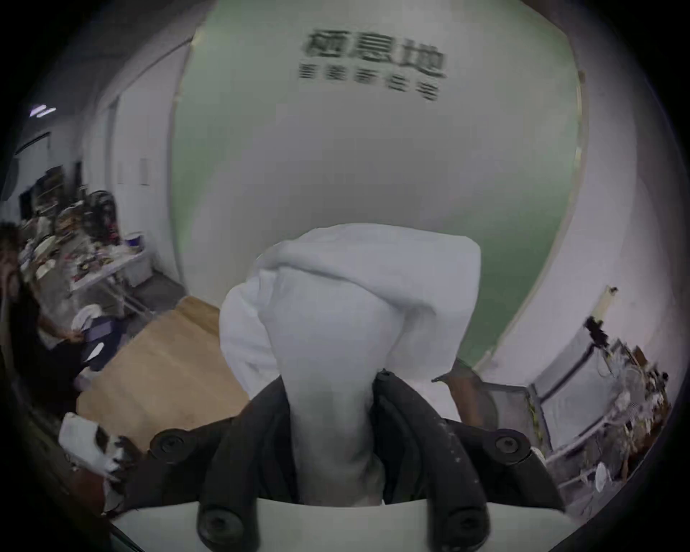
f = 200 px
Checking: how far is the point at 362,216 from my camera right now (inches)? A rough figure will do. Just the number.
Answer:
17
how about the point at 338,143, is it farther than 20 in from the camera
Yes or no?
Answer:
No.
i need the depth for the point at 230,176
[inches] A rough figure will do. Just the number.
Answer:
17
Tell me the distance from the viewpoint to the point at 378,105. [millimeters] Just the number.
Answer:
317
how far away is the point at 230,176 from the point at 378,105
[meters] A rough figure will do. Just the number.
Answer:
0.40
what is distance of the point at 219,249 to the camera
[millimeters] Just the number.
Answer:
552
